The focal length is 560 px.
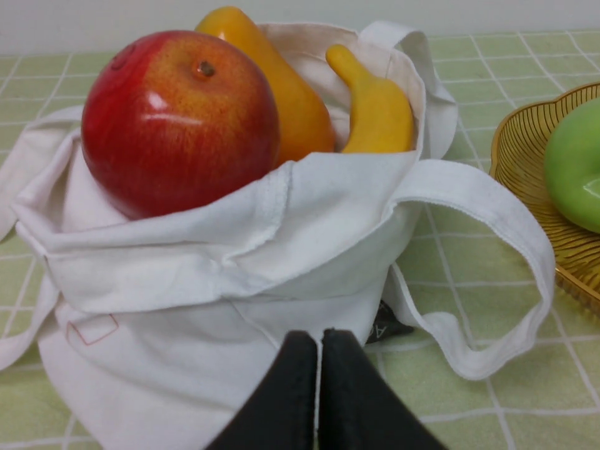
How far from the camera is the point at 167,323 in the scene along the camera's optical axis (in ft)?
0.727

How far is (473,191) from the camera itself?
0.706 feet

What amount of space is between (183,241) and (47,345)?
8.4 cm

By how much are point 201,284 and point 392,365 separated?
4.48 inches

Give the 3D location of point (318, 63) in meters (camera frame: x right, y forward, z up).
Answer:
(0.011, 0.340, 0.097)

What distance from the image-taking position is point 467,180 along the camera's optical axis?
0.220 m

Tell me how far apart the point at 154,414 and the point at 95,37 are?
43.6cm

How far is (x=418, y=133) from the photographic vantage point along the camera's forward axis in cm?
28.4

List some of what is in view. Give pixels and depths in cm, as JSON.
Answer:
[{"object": "bag", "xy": [204, 280], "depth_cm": 20.9}, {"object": "apple", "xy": [179, 122], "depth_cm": 20.0}]

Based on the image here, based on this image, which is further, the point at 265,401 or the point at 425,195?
the point at 425,195

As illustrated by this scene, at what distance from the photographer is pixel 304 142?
304mm

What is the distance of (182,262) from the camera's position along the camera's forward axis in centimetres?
21.2

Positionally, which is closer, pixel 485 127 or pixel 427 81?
pixel 427 81

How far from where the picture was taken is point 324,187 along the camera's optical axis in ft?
0.733

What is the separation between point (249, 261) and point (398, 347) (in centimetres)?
10.3

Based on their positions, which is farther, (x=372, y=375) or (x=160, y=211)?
(x=160, y=211)

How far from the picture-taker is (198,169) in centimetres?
20.5

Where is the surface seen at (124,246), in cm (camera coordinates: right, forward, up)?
(-6.5, 21.2, -0.8)
